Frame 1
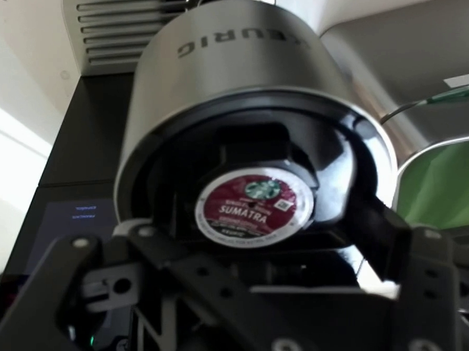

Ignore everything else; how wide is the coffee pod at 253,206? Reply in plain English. To grasp the coffee pod at 253,206, the gripper must open about 50 millimetres.
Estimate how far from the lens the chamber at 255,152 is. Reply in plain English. In camera coordinates, the chamber at 255,152 has a depth of 148 millimetres.
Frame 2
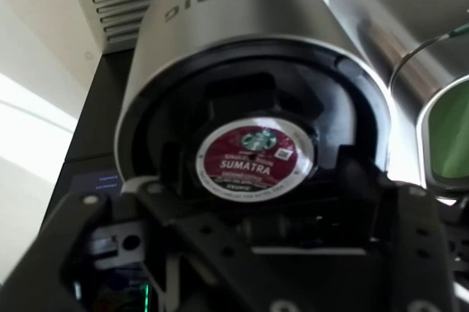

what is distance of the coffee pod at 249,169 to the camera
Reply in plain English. From where the picture was taken, the coffee pod at 249,169 is about 173 millimetres away.
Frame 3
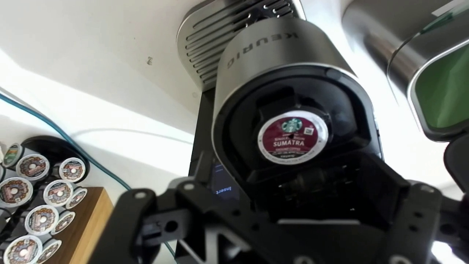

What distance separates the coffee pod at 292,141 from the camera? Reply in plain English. The camera is separated from the coffee pod at 292,141 by 200 millimetres.
